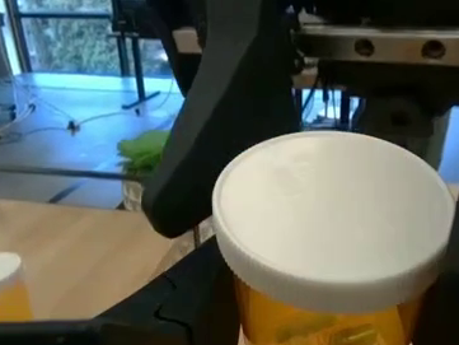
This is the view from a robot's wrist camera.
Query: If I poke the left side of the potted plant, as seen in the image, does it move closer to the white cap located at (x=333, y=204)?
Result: yes
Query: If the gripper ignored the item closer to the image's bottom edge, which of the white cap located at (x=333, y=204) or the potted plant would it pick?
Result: the potted plant
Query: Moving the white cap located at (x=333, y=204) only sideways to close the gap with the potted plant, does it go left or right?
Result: left
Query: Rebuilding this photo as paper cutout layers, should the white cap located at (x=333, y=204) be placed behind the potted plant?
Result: no
